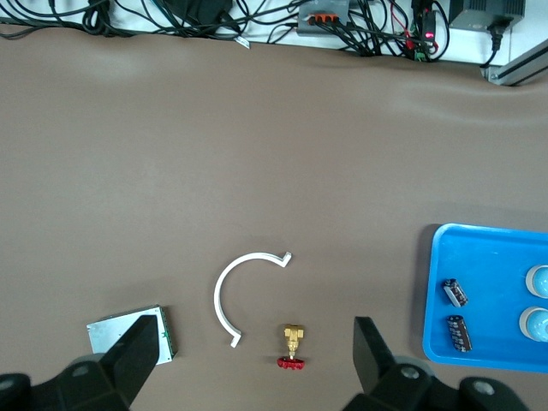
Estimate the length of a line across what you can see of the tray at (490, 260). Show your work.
Actual size ≈ 26.2 cm
Edge pixels: (484, 367), (496, 228)
Size in pixels = sqrt((496 - 484)^2 + (367 - 228)^2) = 140 px
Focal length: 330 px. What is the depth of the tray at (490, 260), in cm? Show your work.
Depth = focal length * actual size / size in pixels = 330 * 26.2 / 140 = 61.8 cm
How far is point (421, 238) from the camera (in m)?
0.65
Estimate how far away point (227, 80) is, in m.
0.64
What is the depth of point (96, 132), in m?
0.62
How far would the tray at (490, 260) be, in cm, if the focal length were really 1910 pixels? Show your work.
Depth = focal length * actual size / size in pixels = 1910 * 26.2 / 140 = 357.4 cm
